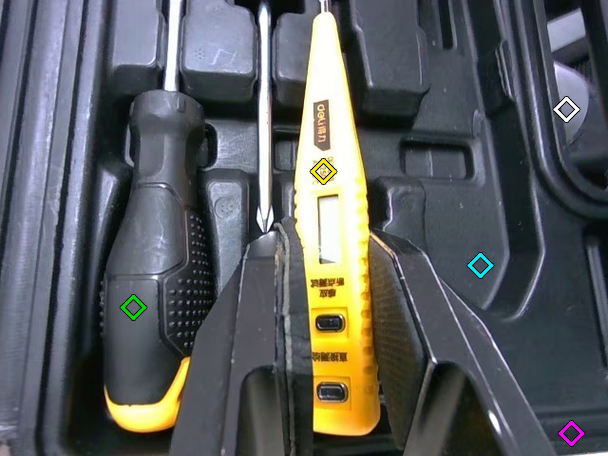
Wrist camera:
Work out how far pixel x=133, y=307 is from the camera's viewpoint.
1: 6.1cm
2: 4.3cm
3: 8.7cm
3
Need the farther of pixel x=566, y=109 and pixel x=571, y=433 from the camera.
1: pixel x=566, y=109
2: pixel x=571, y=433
1
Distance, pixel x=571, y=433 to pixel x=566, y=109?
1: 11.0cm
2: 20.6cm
1
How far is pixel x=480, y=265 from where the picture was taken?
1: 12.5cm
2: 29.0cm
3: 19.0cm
1
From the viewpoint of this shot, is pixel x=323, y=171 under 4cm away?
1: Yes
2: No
2
